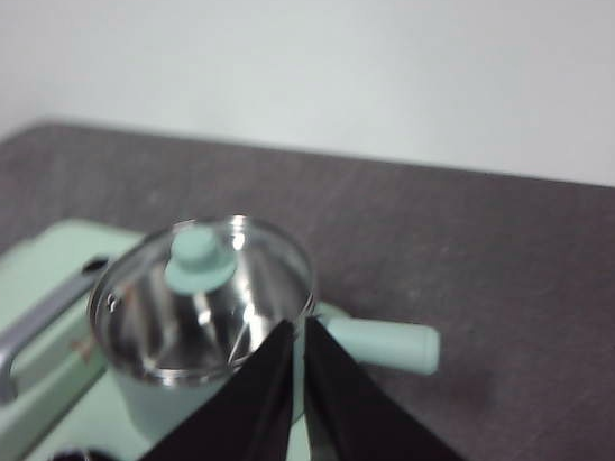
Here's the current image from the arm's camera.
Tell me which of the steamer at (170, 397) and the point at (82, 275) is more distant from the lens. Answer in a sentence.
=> Of the steamer at (170, 397) and the point at (82, 275), the camera is farther from the point at (82, 275).
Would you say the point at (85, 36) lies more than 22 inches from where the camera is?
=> yes
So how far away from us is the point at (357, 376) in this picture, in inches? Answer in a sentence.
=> Along the camera's viewing axis, the point at (357, 376) is 3.6 inches out.
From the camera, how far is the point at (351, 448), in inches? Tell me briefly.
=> The depth at the point at (351, 448) is 2.8 inches.
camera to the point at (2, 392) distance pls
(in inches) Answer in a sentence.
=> The camera is separated from the point at (2, 392) by 13.6 inches.
